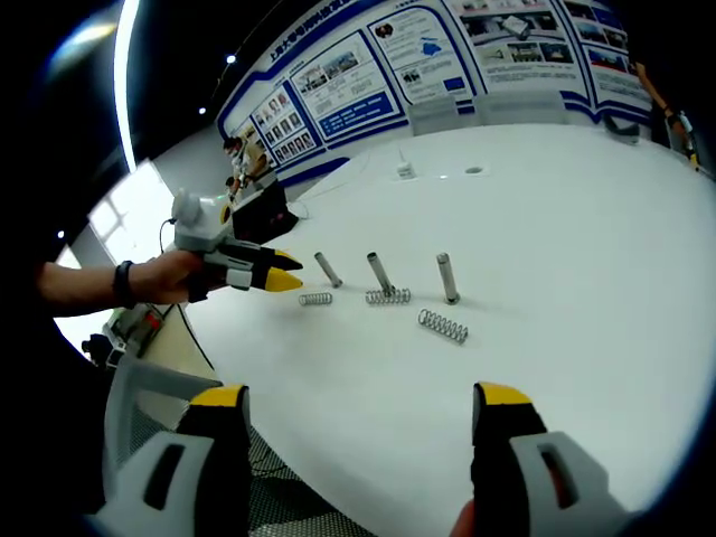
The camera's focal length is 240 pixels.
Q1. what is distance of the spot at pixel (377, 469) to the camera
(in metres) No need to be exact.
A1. 0.14 m

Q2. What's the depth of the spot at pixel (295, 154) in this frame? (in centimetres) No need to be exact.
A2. 302 cm

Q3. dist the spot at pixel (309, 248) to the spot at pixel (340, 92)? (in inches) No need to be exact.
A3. 96 in

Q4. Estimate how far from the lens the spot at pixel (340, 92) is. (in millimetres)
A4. 1962 mm

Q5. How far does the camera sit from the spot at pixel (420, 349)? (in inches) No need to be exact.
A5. 8 in

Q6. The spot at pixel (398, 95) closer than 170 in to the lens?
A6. yep

